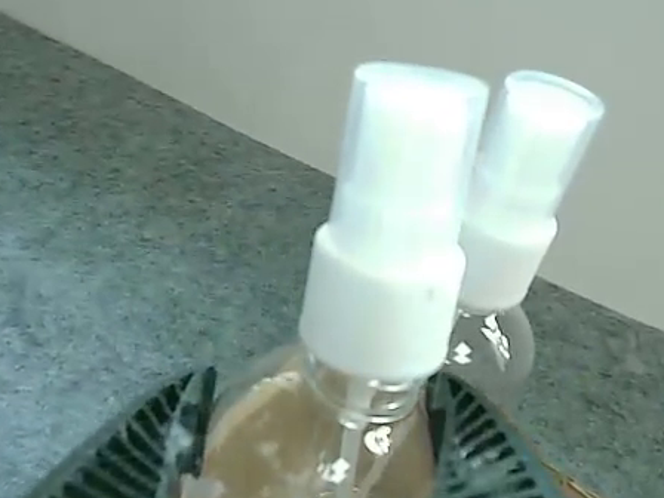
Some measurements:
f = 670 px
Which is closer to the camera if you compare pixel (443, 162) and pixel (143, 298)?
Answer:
Of pixel (443, 162) and pixel (143, 298), the one in front from the camera's view is pixel (443, 162).
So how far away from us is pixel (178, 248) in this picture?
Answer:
Pixel (178, 248) is at a depth of 29.2 centimeters.
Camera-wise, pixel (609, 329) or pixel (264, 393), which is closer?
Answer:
Of pixel (609, 329) and pixel (264, 393), the lower depth value goes to pixel (264, 393).
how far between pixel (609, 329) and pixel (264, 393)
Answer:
The distance separating pixel (609, 329) and pixel (264, 393) is roughly 24.7 centimeters.
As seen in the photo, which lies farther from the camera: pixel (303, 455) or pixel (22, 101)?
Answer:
Of pixel (303, 455) and pixel (22, 101), the one sitting further away is pixel (22, 101).
